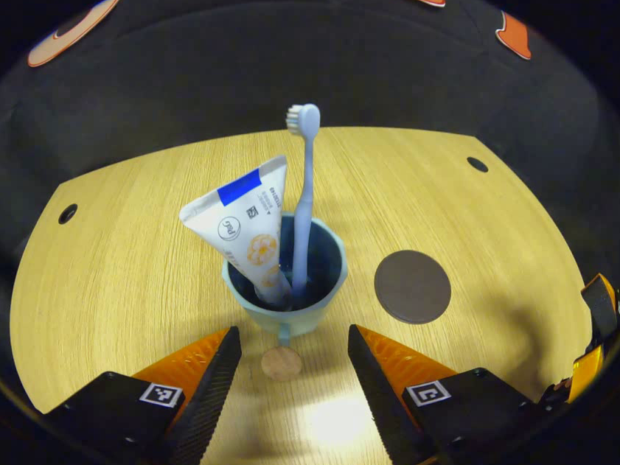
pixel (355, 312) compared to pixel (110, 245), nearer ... pixel (355, 312)
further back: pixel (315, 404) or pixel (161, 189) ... pixel (161, 189)
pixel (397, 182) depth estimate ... 0.382 metres
